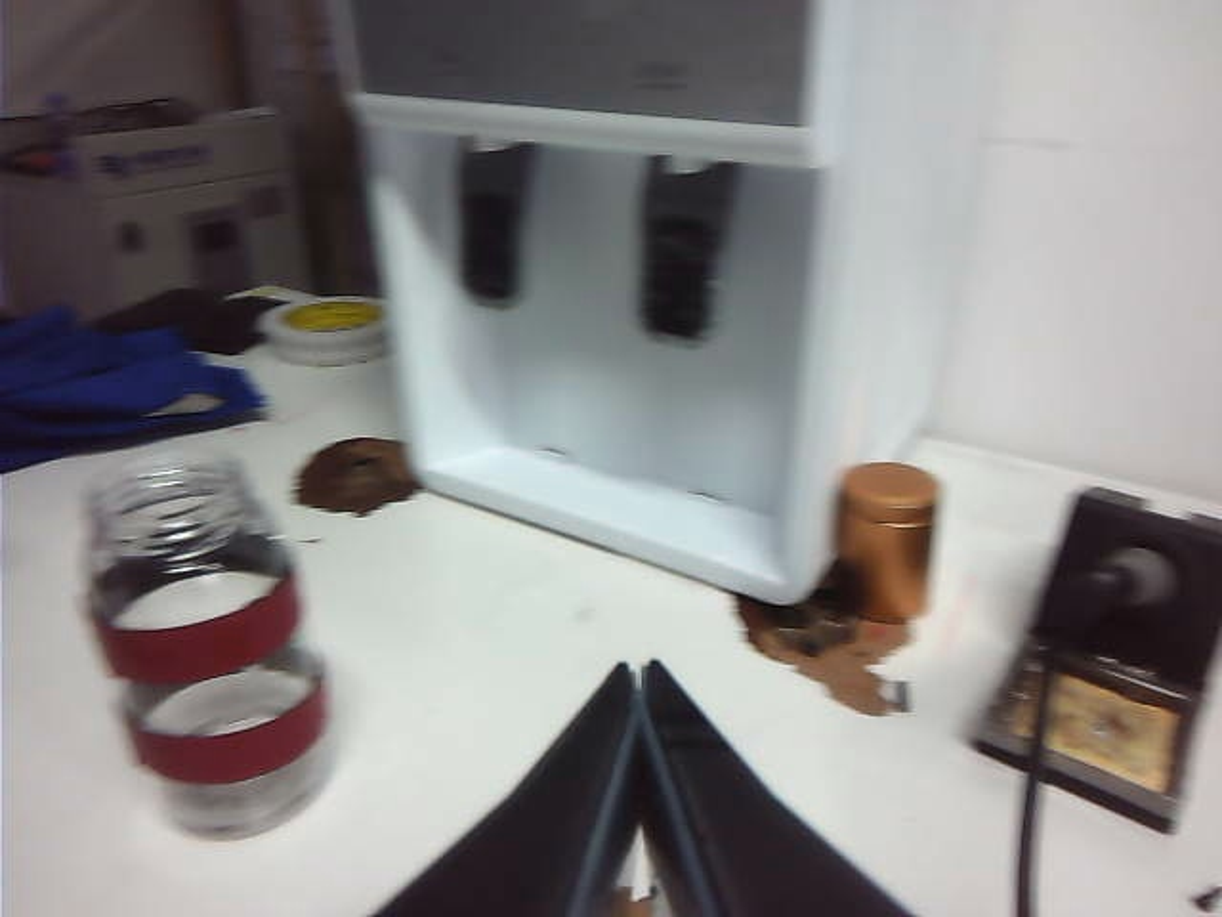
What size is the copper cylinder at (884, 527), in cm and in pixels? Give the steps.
Real span ≈ 7.8 cm
Edge pixels: (875, 620), (892, 462)
Span in the image = sqrt((892 - 875)^2 + (620 - 462)^2) = 159 px
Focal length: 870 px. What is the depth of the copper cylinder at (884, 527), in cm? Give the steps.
Depth = focal length * real span / span in the image = 870 * 7.8 / 159 = 42.7 cm
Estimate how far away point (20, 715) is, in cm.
36.1
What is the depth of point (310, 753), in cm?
31.0
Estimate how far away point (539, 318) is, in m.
0.478
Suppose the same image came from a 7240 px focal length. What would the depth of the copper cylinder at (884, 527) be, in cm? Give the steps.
Depth = focal length * real span / span in the image = 7240 * 7.8 / 159 = 355.2 cm
